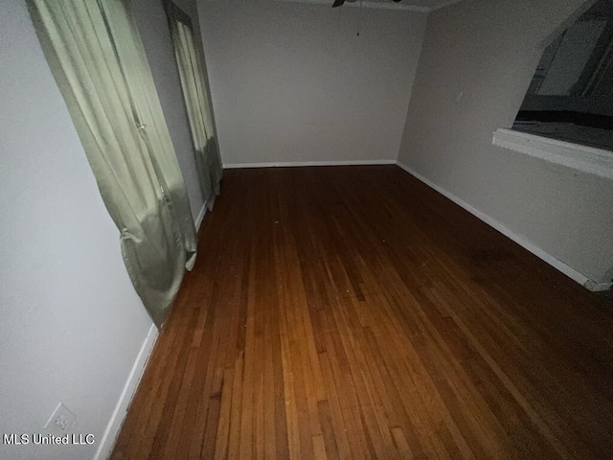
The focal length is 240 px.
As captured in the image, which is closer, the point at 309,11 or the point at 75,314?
the point at 75,314

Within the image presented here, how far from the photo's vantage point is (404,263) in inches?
84.4

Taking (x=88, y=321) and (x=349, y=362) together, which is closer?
(x=88, y=321)

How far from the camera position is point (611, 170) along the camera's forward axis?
1.72 metres

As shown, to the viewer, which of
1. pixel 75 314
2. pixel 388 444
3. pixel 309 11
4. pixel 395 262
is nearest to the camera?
pixel 75 314

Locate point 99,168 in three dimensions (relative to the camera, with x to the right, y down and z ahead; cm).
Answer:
(-81, -24, 96)

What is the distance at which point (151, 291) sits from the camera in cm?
135

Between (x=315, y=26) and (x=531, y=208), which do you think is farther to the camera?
(x=315, y=26)

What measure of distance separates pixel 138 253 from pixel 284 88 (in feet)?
11.2

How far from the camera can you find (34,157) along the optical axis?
742 mm

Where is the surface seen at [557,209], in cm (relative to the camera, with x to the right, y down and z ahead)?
(215, -18, 210)

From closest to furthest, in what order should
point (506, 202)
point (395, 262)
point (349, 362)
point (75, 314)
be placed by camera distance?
point (75, 314) → point (349, 362) → point (395, 262) → point (506, 202)

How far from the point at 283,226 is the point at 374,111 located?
282cm

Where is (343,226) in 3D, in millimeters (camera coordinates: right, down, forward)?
(396, -36, 2633)

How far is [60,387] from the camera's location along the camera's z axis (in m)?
0.82

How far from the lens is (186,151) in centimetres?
227

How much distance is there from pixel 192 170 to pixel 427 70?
3620 millimetres

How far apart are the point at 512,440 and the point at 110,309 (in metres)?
1.90

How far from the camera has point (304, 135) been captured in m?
4.13

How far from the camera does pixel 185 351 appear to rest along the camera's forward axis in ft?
4.64

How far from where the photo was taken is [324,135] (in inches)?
164

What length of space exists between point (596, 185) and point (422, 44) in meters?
3.12

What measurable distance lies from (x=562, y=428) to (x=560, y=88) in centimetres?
267
